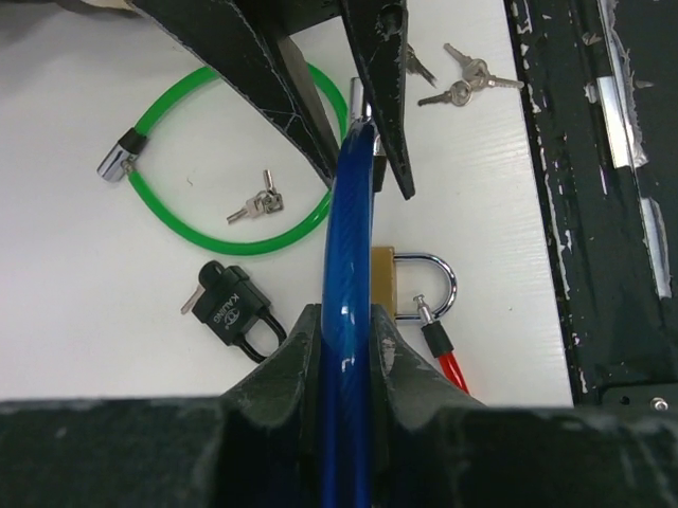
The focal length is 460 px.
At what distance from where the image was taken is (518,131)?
0.35 m

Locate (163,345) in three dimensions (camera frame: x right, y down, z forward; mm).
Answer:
(-169, 89, 447)

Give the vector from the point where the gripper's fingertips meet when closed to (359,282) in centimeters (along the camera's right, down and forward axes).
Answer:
(0.3, -1.2, -3.0)

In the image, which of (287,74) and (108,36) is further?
(108,36)

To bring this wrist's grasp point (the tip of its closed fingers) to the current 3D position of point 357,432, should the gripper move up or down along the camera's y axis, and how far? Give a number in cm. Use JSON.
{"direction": "down", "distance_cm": 2.0}

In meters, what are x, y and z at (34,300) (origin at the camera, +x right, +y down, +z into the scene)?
(-0.330, 0.050, 0.504)

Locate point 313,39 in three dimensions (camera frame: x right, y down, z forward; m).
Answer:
(-0.023, -0.193, 0.413)

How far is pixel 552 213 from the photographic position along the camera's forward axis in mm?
342

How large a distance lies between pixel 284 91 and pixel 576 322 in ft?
0.94

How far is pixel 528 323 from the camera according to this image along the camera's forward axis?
1.125 ft

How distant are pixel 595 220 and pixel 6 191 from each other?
600mm

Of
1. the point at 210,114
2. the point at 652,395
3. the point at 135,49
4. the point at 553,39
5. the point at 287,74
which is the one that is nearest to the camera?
the point at 287,74

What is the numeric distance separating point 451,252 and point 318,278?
116 mm

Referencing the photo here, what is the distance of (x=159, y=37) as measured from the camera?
1.537 feet

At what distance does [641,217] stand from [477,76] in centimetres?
16.3

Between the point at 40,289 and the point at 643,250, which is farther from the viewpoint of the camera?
the point at 40,289

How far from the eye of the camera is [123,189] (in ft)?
1.55

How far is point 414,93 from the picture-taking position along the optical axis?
0.38 meters

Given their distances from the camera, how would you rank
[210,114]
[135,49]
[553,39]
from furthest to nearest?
1. [135,49]
2. [210,114]
3. [553,39]

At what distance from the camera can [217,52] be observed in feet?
0.42

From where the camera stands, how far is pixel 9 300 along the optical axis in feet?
1.69

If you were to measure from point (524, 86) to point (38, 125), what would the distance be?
0.51 m

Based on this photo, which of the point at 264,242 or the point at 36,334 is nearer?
the point at 264,242

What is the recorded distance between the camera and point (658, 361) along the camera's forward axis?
1.021 ft

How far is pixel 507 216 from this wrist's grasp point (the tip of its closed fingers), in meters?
0.24

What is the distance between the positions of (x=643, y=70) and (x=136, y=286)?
1.556ft

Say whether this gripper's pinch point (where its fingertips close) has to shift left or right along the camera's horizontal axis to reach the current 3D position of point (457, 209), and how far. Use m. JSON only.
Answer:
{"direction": "right", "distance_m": 0.092}
